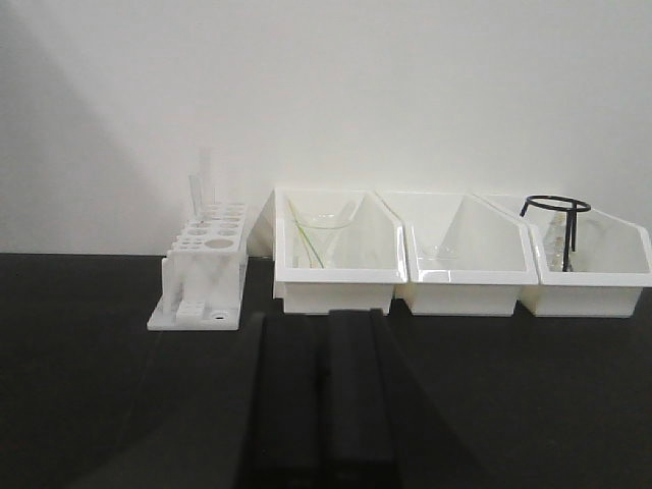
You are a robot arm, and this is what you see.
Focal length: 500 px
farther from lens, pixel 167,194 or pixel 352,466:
pixel 167,194
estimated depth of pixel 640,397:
47.5 cm
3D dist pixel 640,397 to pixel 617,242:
25.8 cm
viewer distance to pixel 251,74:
72.0 cm
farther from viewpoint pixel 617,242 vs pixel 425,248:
pixel 425,248
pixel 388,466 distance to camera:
7.2 cm
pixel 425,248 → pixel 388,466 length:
75.4 cm
